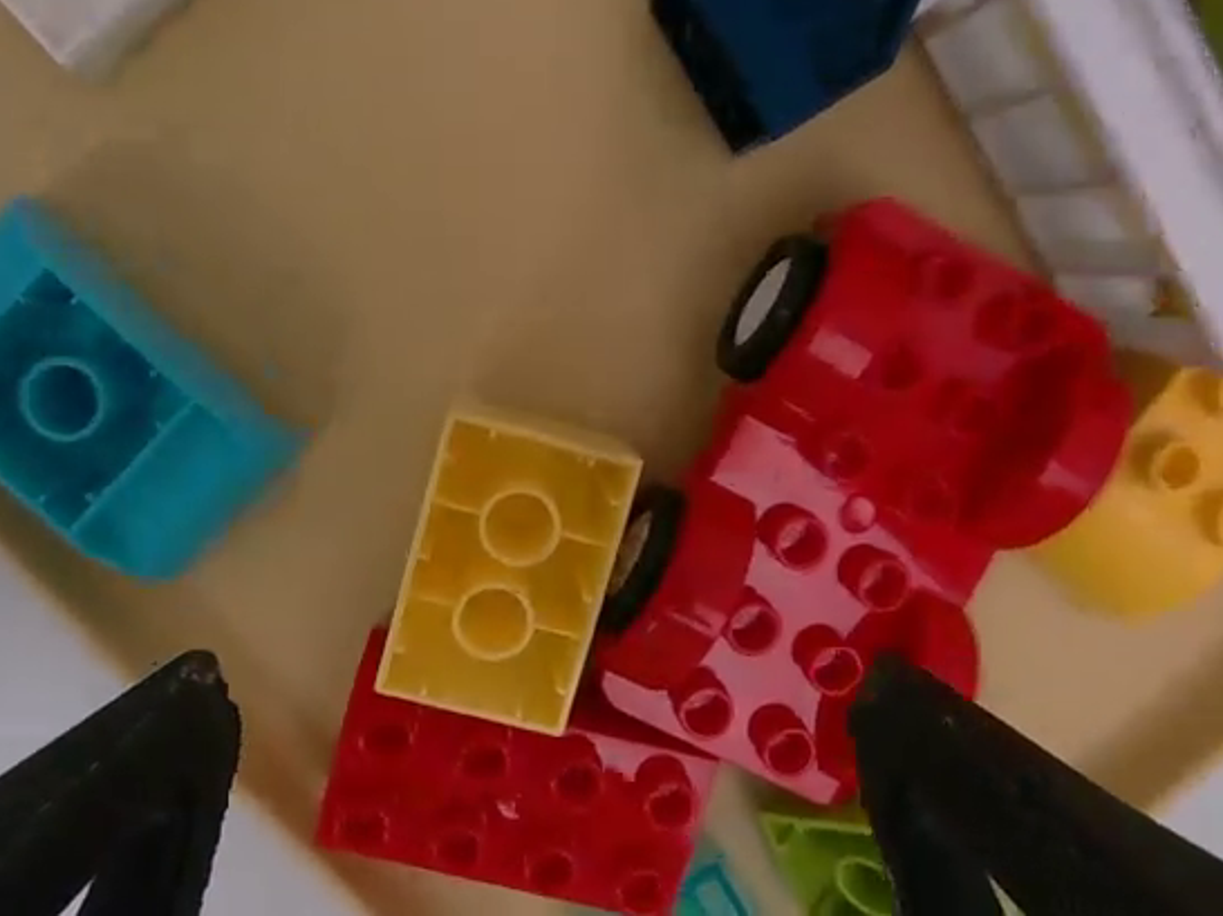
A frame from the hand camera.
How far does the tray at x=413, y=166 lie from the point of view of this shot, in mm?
158 millimeters
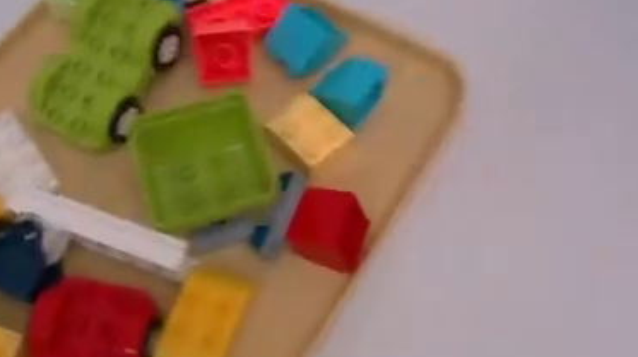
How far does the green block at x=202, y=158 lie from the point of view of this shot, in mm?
356 millimeters
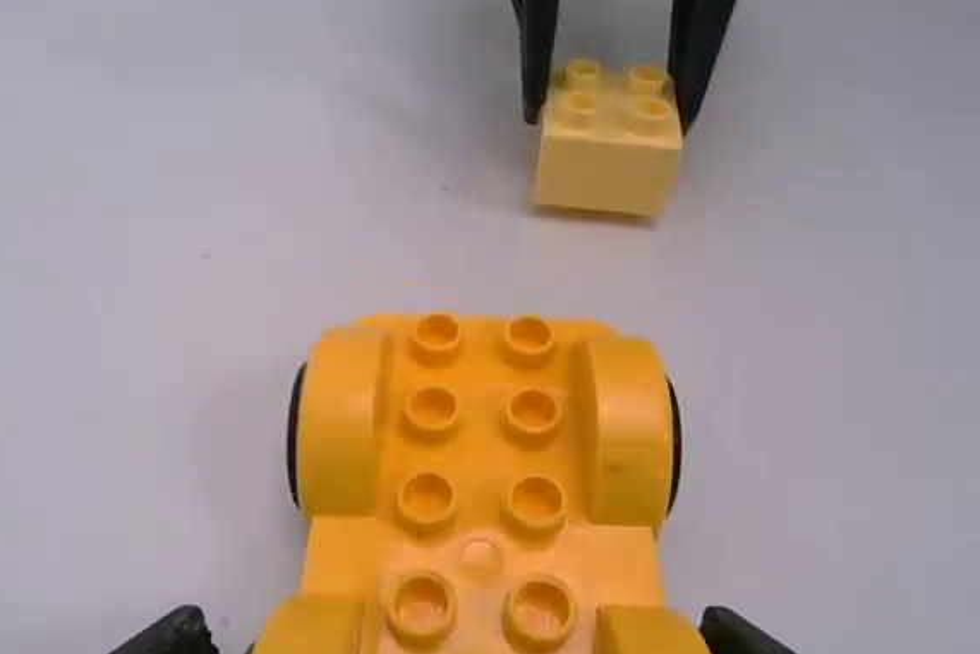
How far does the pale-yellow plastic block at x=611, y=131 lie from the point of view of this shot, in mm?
155 millimeters
